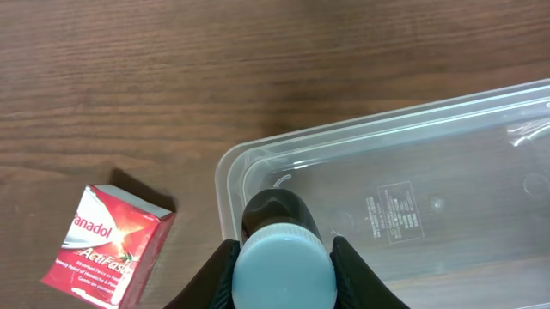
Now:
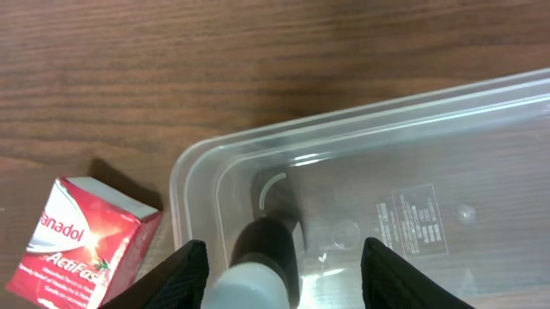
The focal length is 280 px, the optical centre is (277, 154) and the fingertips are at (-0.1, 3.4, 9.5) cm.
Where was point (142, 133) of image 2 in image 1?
[156, 146]
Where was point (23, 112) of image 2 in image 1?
[50, 130]
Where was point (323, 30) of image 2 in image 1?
[307, 60]
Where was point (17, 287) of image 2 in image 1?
[53, 279]
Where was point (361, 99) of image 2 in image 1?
[341, 116]
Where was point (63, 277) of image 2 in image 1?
[94, 269]
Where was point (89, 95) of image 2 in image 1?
[110, 115]
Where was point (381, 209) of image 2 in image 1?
[370, 201]
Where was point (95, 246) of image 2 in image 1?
[121, 241]
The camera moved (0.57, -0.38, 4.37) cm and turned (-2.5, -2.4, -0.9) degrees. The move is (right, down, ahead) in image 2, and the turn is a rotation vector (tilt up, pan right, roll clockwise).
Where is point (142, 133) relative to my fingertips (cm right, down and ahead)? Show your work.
Match in image 1: (156, 146)
Lens distortion: small
With the camera's turn undone = (156, 146) rotated by (2.5, 2.4, 0.9) degrees = (170, 132)
Parallax in x = 170 - 142 = 28 px
Pixels from centre = 170 - 277 = -107 px
Depth = (focal length · move right - pixels from centre · move ahead) / parallax = (280 · 0.57 - (-107) · 4.37) / 28 = (159.6 - (-467.59)) / 28 = 627.19 / 28 = 22.4 cm
Right of the camera = (x - centre x) · depth / focal length = (142 - 277) · 22.4 / 280 = -10.8 cm
Down from the camera = (y - centre y) · depth / focal length = (133 - 154) · 22.4 / 280 = -1.7 cm
Offset = (right, down, depth) - fingertips = (-10.8, -1.7, 22.4) - (-0.1, 3.4, 9.5) = (-10.7, -5.1, 12.9) cm
Between the fingers? no
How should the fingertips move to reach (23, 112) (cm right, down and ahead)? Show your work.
Match in image 1: (50, 130)
Lens distortion: small
With the camera's turn undone = (50, 130) rotated by (2.5, 2.4, 0.9) degrees = (68, 115)
Parallax in x = 68 - 23 = 45 px
Pixels from centre = 68 - 277 = -209 px
Depth = (focal length · move right - pixels from centre · move ahead) / parallax = (280 · 0.57 - (-209) · 4.37) / 45 = (159.6 - (-913.33)) / 45 = 1072.93 / 45 = 23.8 cm
Right of the camera ≈ -21.9 cm
Down from the camera ≈ -3.6 cm
Offset = (right, down, depth) - fingertips = (-21.9, -3.6, 23.8) - (-0.1, 3.4, 9.5) = (-21.8, -7.0, 14.3) cm
Between the fingers? no
